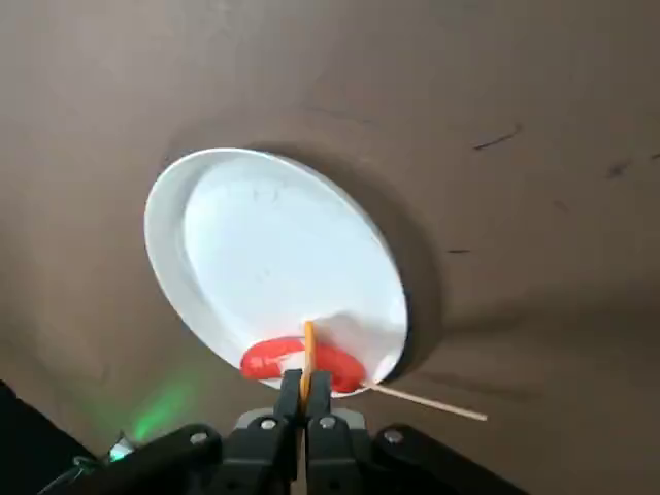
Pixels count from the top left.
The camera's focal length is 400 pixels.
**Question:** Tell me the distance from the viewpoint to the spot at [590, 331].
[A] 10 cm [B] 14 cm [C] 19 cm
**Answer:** [C] 19 cm

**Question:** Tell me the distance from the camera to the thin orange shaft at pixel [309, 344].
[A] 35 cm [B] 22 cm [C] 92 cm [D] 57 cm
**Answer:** [B] 22 cm

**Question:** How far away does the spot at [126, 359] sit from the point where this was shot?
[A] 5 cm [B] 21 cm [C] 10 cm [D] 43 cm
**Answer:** [D] 43 cm

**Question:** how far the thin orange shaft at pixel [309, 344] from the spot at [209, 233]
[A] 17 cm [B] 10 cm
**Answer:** [B] 10 cm

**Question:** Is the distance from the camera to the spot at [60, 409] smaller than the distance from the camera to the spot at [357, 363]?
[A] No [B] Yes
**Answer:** [A] No

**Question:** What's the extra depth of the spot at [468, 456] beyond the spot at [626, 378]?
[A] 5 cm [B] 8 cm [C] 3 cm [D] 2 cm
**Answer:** [B] 8 cm

